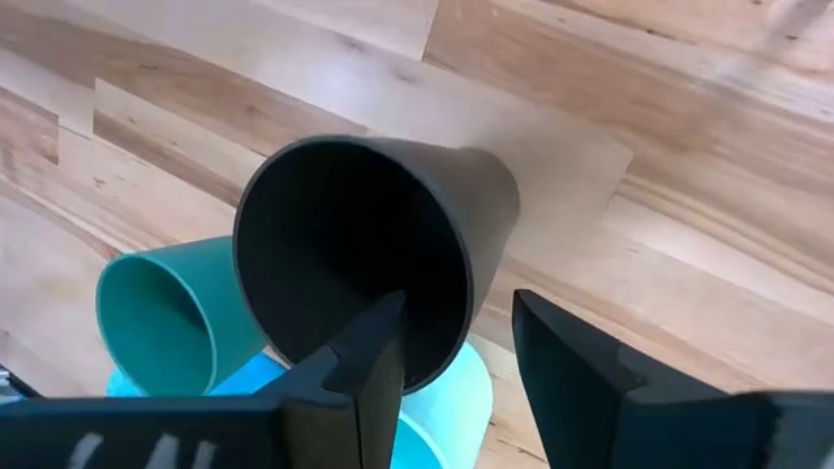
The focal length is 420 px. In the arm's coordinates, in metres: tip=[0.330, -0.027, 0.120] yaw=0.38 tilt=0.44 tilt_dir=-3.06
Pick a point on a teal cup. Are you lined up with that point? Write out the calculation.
Teal cup: pixel (180, 332)
Where the gripper would land: (545, 219)
Error right in the picture: about -0.190 m
Error up in the picture: about -0.069 m
Picture right, in the arm's axes = (cos(yaw), sin(yaw)) = (cos(0.38), sin(0.38)) = (0.929, 0.371)
Picture up, in the arm's axes = (-sin(yaw), cos(yaw)) = (-0.371, 0.929)
Move = error right * picture right + error up * picture up = -0.190 * (0.929, 0.371) + (-0.069) * (-0.371, 0.929) = (-0.151, -0.135) m
Target = tip + move = (0.330, -0.027) + (-0.151, -0.135) = (0.179, -0.162) m
Distance to move = sqrt((-0.151)^2 + (-0.135)^2) = 0.203 m
Lined up (within 0.02 m)? 0.203 >= 0.02, so no
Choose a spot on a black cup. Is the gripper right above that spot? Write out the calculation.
Black cup: pixel (378, 215)
Where the gripper would land: (545, 219)
Error right in the picture: about -0.070 m
Error up in the picture: about 0.005 m
Picture right, in the arm's axes = (cos(yaw), sin(yaw)) = (cos(0.38), sin(0.38)) = (0.929, 0.371)
Picture up, in the arm's axes = (-sin(yaw), cos(yaw)) = (-0.371, 0.929)
Move = error right * picture right + error up * picture up = -0.070 * (0.929, 0.371) + 0.005 * (-0.371, 0.929) = (-0.067, -0.021) m
Target = tip + move = (0.330, -0.027) + (-0.067, -0.021) = (0.263, -0.048) m
Distance to move = sqrt((-0.067)^2 + (-0.021)^2) = 0.070 m
Lined up (within 0.02 m)? 0.070 >= 0.02, so no
